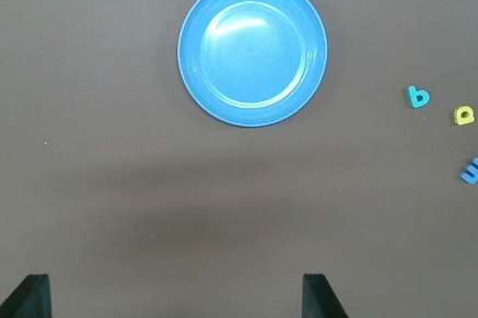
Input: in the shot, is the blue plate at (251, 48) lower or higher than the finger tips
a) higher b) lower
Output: a)
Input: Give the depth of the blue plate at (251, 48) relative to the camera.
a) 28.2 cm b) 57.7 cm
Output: b)
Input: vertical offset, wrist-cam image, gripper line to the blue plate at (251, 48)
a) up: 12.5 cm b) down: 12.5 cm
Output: a)
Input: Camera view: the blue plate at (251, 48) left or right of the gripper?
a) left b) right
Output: b)
